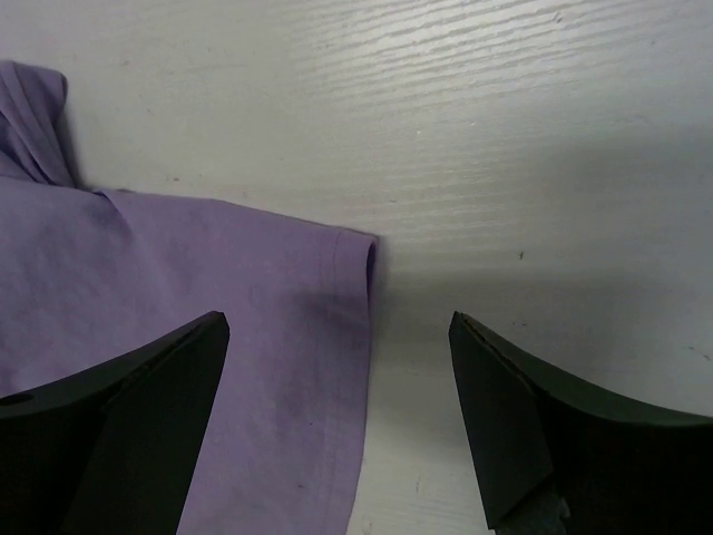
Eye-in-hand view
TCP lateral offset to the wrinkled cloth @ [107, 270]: Left: 12.2 cm
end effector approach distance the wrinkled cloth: 6.0 cm
